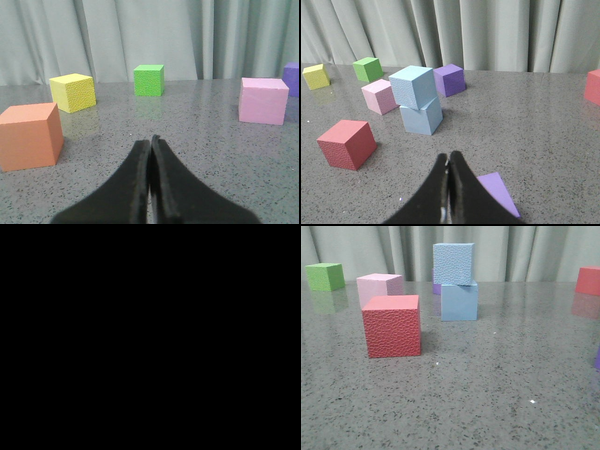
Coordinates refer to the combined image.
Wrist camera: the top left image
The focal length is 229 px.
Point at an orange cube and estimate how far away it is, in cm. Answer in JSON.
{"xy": [29, 135], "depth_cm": 26.3}
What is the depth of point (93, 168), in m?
0.273
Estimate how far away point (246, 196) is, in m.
0.223
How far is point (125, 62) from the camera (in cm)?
64.5
